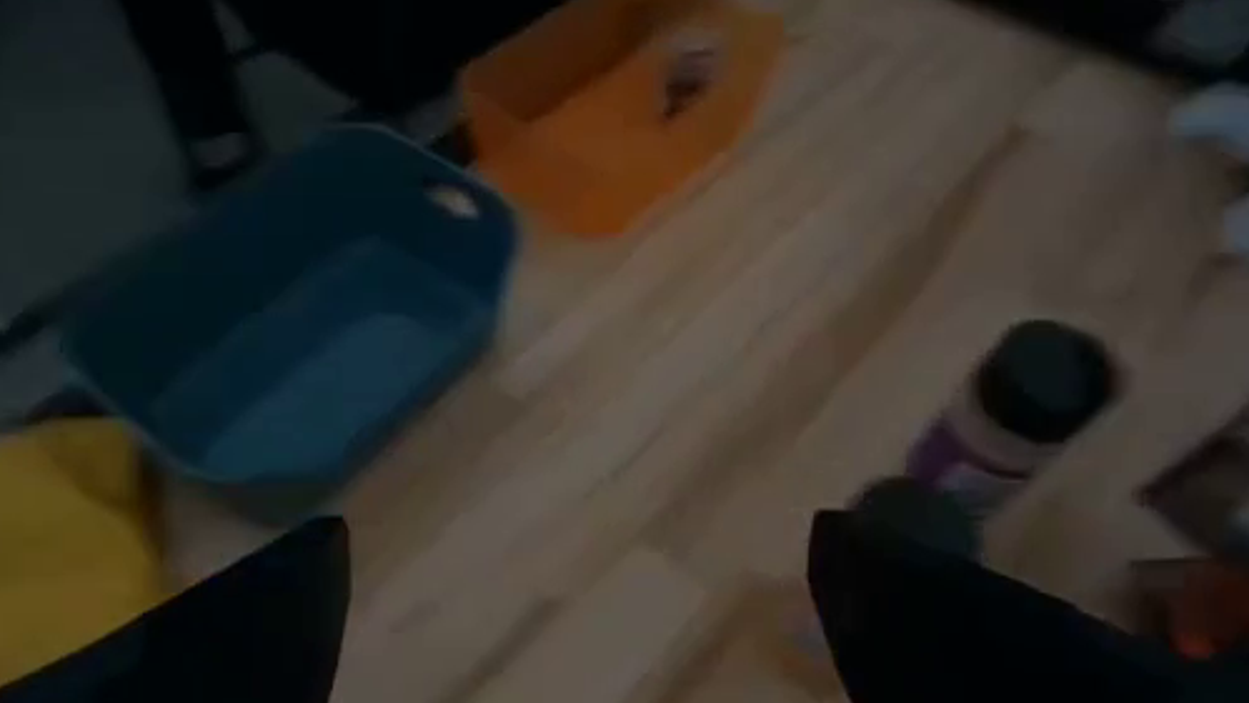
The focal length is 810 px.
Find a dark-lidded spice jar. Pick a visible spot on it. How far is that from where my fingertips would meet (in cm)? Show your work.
Where the fingertips would meet: pixel (584, 552), depth: about 11.0 cm
Dark-lidded spice jar: pixel (1039, 389), depth: about 30.3 cm
Forward = object depth - fingertip depth = 30.3 - 11.0 = 19.3 cm
Right of the fingertips: about 19.0 cm
Down from the fingertips: about -2.7 cm
Straight-line distance = sqrt(forward^2 + right^2 + down^2) = sqrt(19.3^2 + 19.0^2 + (-2.7)^2) = 27.2 cm
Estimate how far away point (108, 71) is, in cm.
215.0
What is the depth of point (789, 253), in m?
0.496
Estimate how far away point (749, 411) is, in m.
0.434
